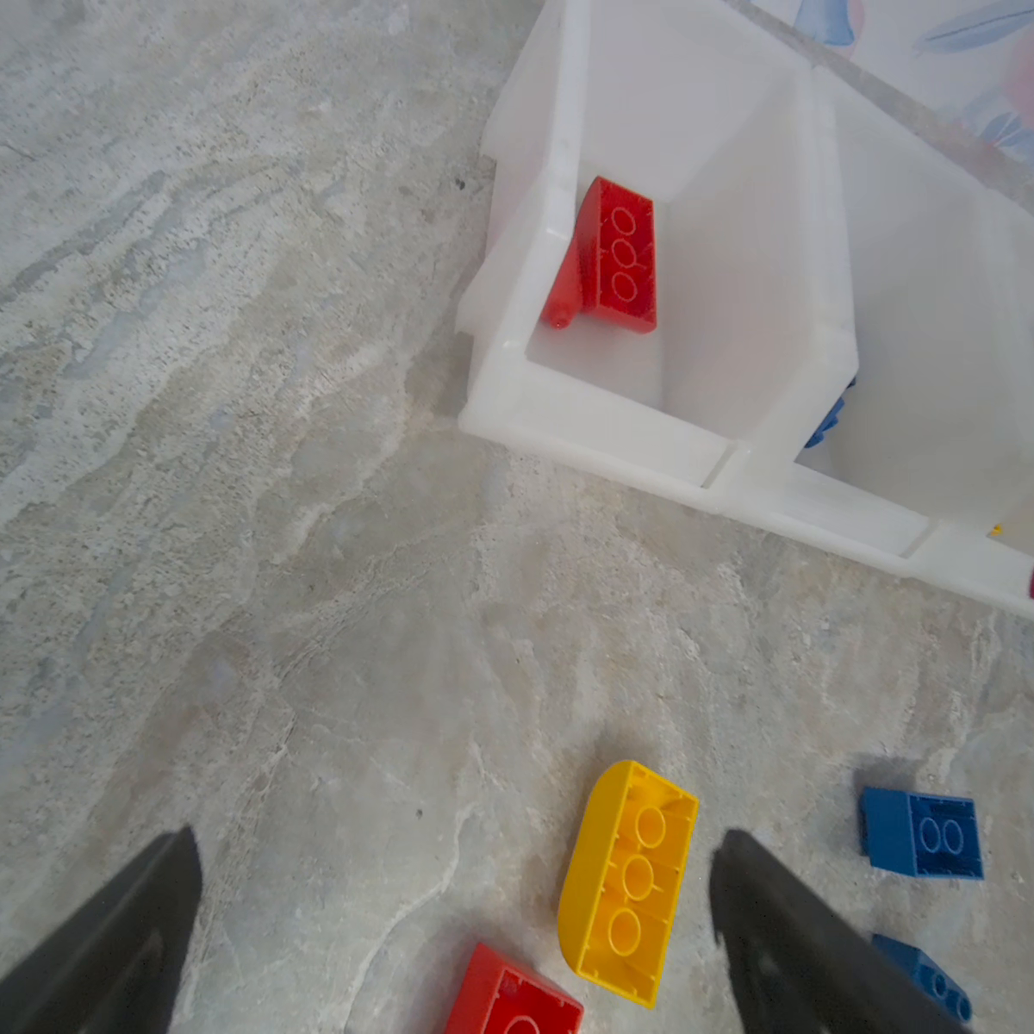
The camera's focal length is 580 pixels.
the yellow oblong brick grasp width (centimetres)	3.9
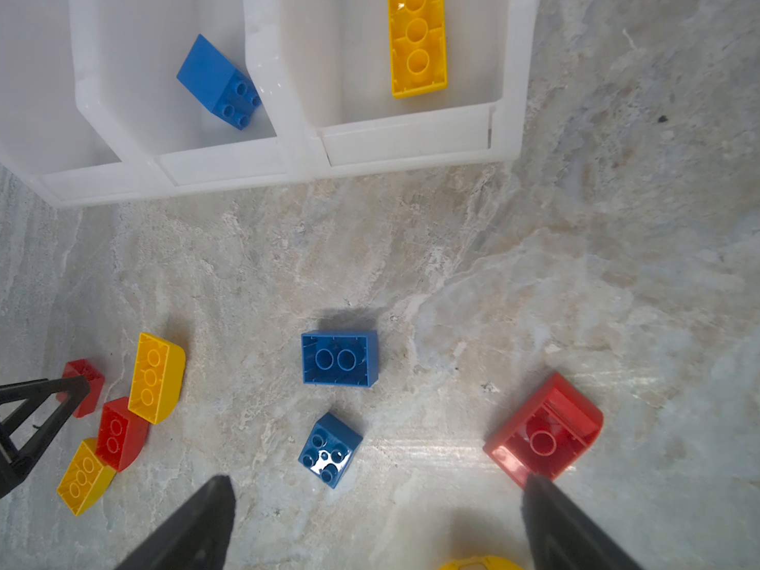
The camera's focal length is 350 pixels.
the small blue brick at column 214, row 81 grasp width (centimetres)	3.2
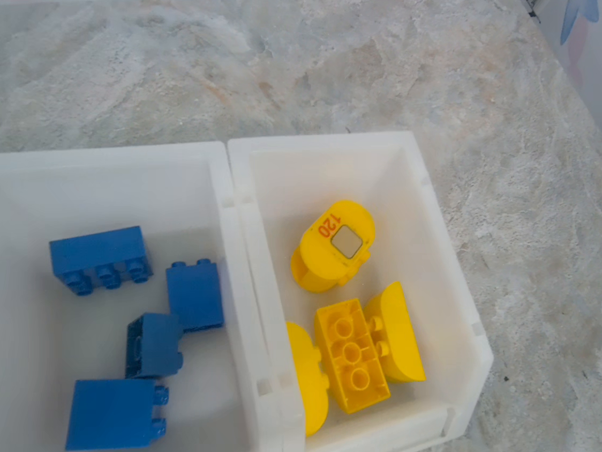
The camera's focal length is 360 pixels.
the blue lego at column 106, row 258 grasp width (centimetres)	3.2
